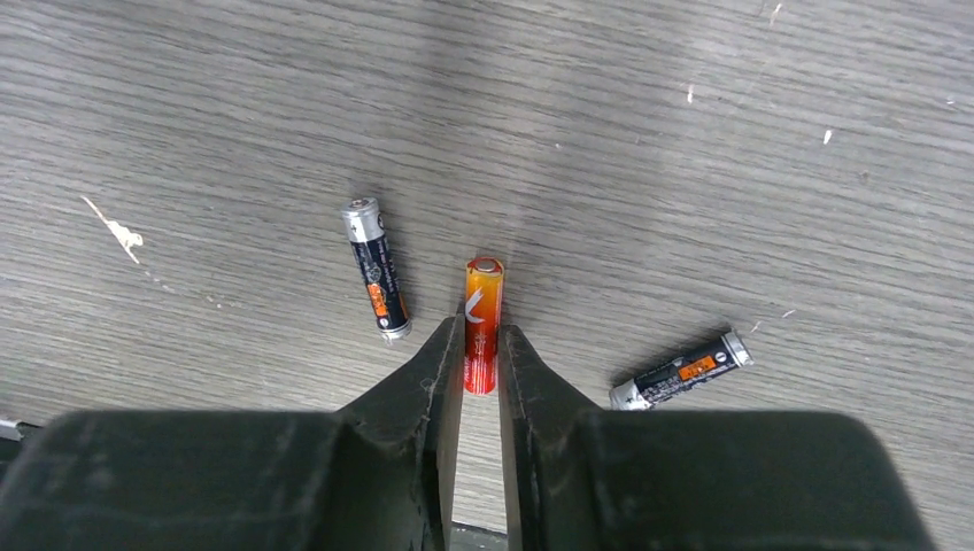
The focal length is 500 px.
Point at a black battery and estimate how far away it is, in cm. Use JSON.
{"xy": [721, 355], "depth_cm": 14.0}
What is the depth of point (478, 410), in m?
0.171
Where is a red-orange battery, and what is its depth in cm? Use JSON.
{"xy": [485, 269], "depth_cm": 13.7}
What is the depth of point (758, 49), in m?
0.110
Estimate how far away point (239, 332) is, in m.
0.165
